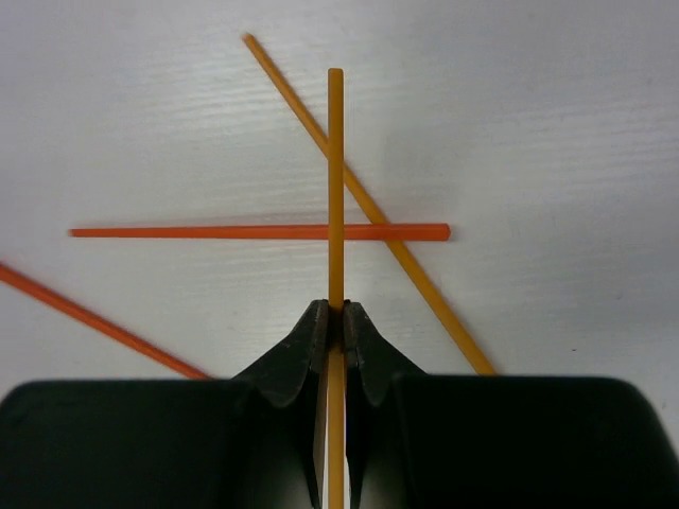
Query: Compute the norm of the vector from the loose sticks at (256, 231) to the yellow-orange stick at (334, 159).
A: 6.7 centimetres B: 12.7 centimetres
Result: A
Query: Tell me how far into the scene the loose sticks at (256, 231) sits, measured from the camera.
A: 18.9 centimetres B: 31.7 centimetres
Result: A
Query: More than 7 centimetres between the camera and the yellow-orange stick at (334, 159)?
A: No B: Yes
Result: B
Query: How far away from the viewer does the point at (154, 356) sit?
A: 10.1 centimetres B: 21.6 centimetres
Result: B
